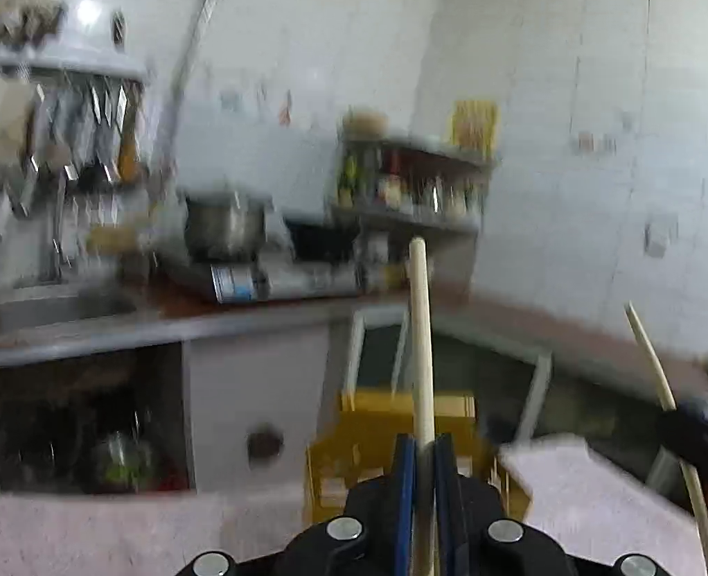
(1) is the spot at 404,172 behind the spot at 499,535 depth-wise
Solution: Yes
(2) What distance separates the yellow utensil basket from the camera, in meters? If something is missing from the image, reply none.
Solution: 0.30
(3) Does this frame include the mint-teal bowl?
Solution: No
